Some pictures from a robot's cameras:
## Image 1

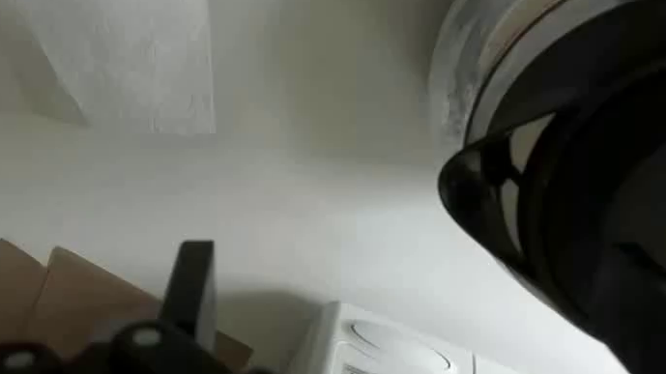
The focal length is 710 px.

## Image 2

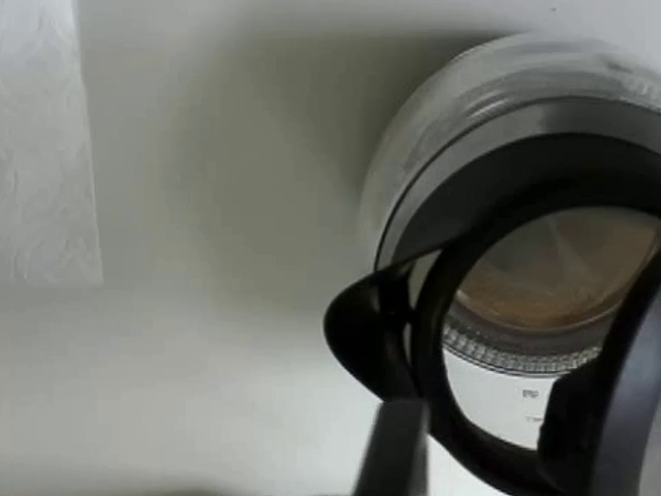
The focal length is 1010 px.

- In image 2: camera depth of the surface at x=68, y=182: 20.3 inches
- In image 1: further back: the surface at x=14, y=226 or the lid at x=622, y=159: The surface at x=14, y=226
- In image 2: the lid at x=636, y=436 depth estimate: 9.6 inches
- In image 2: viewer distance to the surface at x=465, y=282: 11.5 inches
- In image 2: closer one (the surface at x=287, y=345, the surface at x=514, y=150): The surface at x=514, y=150
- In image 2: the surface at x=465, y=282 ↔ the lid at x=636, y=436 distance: 2.8 inches
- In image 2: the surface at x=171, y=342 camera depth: 21.1 inches
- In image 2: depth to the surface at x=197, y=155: 20.0 inches
